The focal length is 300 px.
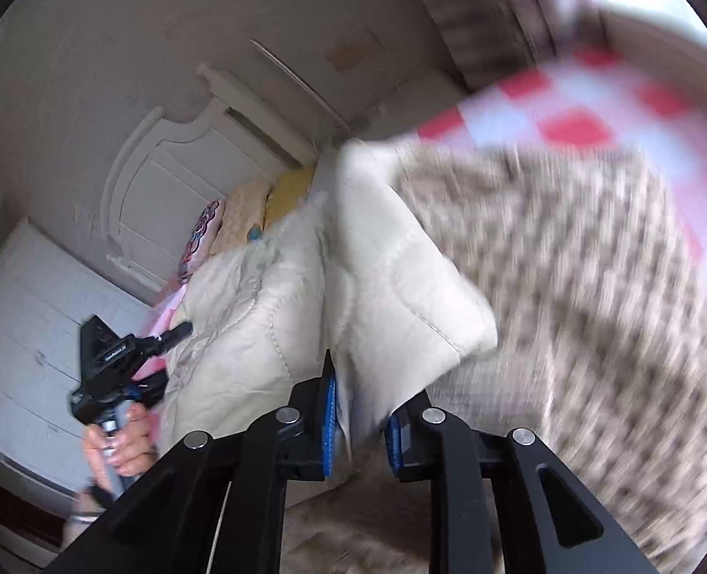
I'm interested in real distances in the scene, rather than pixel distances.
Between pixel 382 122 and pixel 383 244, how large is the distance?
82.8cm

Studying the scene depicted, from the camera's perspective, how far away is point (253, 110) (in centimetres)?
91.2

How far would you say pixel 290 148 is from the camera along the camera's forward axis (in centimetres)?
105.1

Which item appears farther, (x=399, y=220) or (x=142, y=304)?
(x=142, y=304)

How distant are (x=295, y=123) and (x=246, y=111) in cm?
19.8

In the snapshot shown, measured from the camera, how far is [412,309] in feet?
0.32

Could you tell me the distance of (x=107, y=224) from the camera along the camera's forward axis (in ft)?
4.38

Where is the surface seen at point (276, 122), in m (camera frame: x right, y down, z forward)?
(-0.286, -0.619, 0.961)

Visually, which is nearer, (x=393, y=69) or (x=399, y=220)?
(x=399, y=220)

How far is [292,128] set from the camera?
1.00 meters

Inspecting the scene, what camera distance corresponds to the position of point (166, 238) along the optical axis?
4.782 feet

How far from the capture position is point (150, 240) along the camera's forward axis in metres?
1.47

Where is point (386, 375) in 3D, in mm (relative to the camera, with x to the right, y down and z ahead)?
(11, 28, 92)

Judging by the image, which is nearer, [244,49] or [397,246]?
[397,246]

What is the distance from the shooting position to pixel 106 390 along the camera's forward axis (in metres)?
0.22

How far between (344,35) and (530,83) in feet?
2.69

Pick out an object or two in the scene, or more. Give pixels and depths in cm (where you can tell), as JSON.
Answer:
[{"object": "cream quilted jacket", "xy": [397, 278], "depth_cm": 10.6}, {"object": "beige knit sweater", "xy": [579, 278]}, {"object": "red-and-white checked bedspread", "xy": [583, 111]}]
